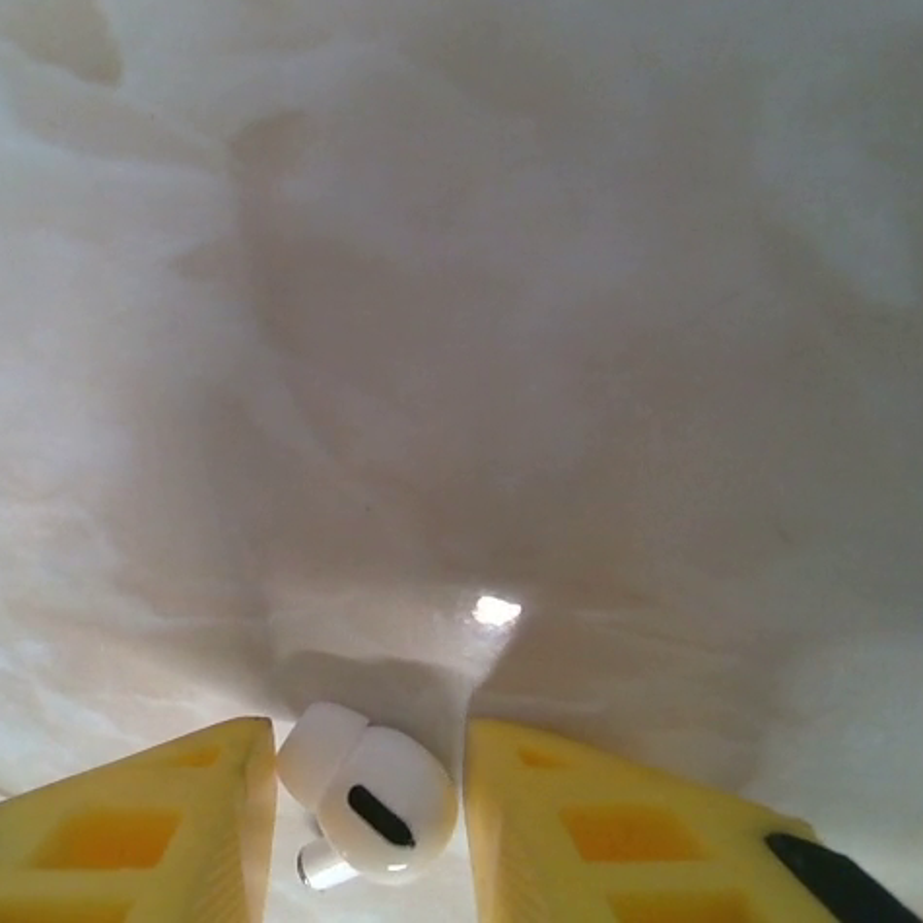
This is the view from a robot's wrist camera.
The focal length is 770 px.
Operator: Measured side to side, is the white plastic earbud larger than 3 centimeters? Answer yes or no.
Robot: no
